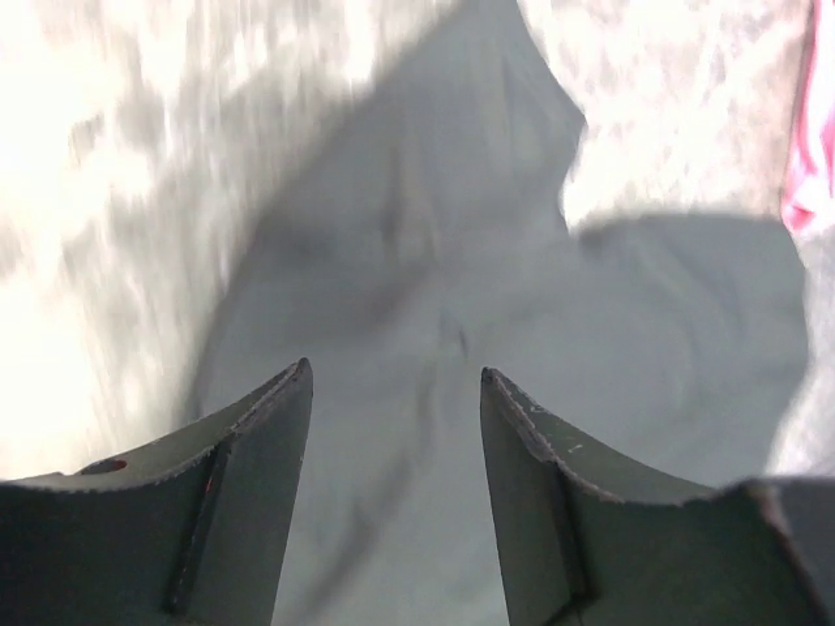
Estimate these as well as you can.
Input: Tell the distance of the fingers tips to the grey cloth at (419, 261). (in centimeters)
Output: 12.6 cm
